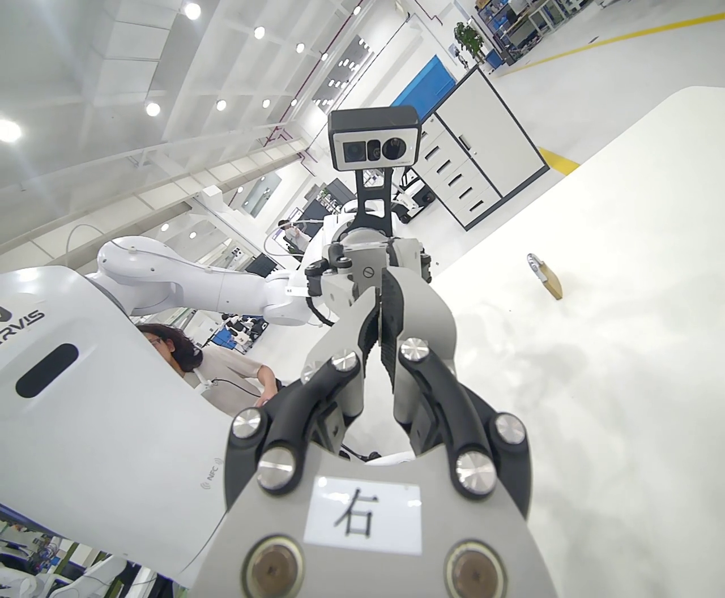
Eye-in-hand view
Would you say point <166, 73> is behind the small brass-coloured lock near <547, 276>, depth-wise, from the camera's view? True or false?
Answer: true
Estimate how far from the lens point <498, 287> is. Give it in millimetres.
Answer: 445 mm
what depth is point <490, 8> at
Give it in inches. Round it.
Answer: 178 in
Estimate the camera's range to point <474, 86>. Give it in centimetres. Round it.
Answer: 178 cm
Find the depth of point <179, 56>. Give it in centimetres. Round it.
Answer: 319 cm
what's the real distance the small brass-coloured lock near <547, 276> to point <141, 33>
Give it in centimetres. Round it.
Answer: 449 cm
